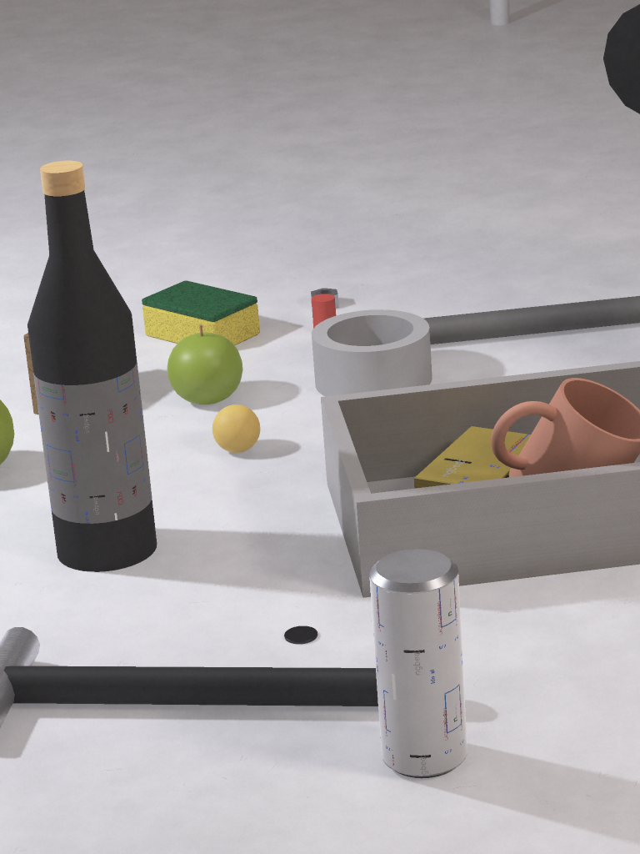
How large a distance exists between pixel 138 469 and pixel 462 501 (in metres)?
0.25

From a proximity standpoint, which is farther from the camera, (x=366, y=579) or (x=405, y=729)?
(x=366, y=579)

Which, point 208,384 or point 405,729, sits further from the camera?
point 208,384

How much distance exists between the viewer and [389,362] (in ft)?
6.17

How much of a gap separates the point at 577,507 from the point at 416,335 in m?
0.38

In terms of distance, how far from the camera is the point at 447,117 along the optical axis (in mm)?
2726

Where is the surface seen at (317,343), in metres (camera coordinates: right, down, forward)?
(-0.002, -0.073, 1.901)

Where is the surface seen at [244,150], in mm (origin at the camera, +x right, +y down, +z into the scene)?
(-91, -334, 2651)

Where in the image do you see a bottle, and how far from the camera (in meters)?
(88, 393), 1.575 meters

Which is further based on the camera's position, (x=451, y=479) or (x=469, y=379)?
(x=469, y=379)

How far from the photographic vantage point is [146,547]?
1.64 metres

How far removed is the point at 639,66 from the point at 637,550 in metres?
0.38

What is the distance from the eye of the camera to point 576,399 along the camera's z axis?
161.9 centimetres

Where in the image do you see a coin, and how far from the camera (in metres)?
[301, 635], 1.515 metres

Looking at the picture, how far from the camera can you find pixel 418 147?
2.61 meters

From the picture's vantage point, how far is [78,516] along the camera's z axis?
5.300 ft

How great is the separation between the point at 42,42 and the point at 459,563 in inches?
74.83

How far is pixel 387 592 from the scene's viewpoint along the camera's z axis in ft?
4.24

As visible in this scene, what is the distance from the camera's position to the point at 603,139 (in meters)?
2.59
